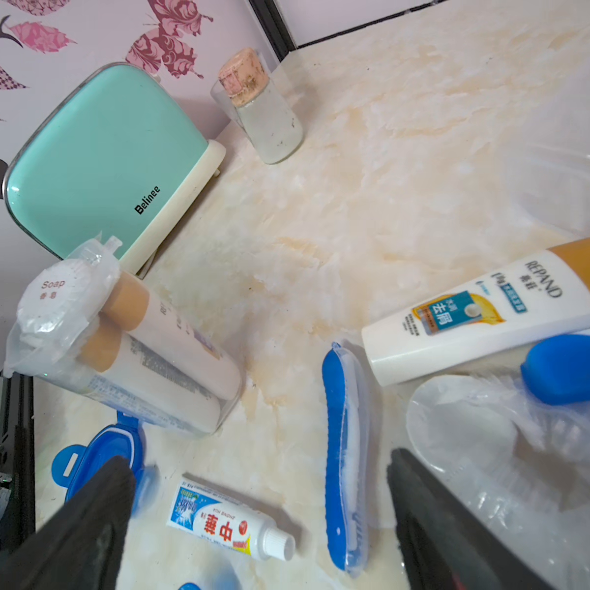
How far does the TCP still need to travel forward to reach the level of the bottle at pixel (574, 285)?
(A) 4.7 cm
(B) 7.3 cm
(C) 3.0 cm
B
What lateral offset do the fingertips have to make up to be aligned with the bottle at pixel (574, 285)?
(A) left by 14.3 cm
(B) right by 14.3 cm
B
